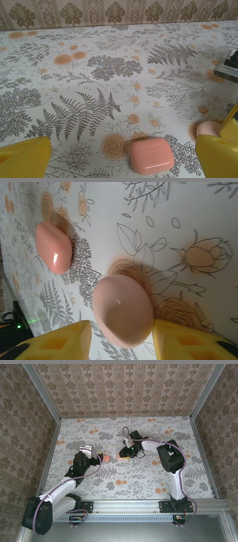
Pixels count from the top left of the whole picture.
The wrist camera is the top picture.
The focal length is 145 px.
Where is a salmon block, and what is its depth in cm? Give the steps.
Location: (152, 156)
Endpoints: (131, 160), (171, 151)
Apparent span = sqrt((171 - 131)^2 + (160 - 151)^2) = 41 px
Physical span: about 5.9 cm
Depth = focal length * physical span / apparent span = 145 * 5.9 / 41 = 20.9 cm
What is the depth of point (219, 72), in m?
0.225
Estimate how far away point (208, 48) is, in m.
0.421
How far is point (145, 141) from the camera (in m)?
0.211
